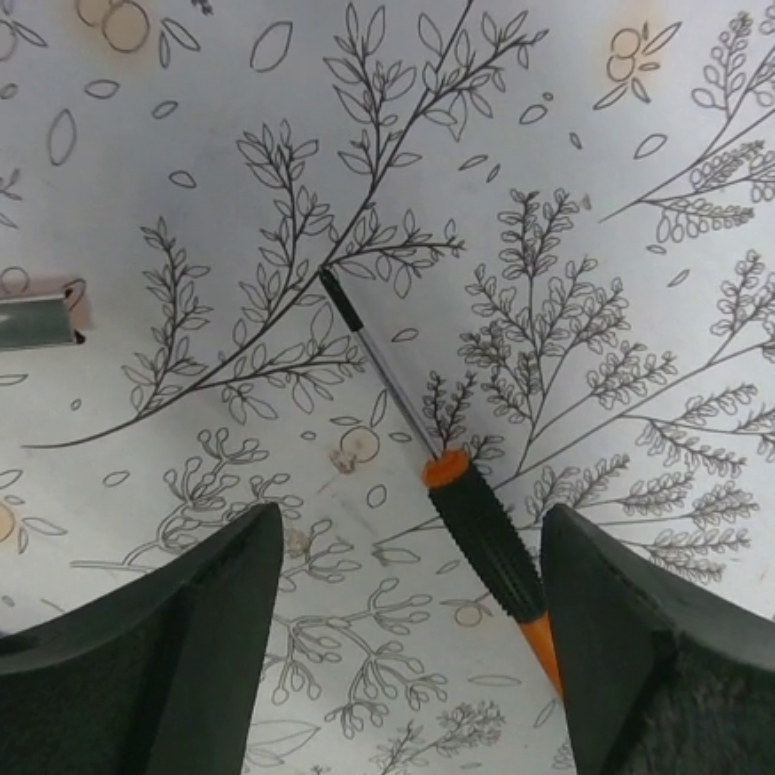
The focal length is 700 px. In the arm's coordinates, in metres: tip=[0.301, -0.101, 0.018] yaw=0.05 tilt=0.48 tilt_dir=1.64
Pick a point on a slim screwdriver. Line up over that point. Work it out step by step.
Slim screwdriver: pixel (460, 515)
Spot straight below the gripper: (410, 487)
Offset right in the image ≈ 0.011 m
Offset up in the image ≈ -0.003 m
Image right, in the arm's axes = (cos(yaw), sin(yaw)) = (cos(0.05), sin(0.05)) = (0.999, 0.050)
Image up, in the arm's axes = (-sin(yaw), cos(yaw)) = (-0.050, 0.999)
Move = offset right * image right + offset up * image up = 0.011 * (0.999, 0.050) + (-0.003) * (-0.050, 0.999) = (0.011, -0.002) m
New position = tip + move = (0.301, -0.101) + (0.011, -0.002) = (0.312, -0.103) m
Distance to move = sqrt(0.011^2 + (-0.002)^2) = 0.011 m
Lined up before the move (within 0.02 m)? 0.011 < 0.02, so yes
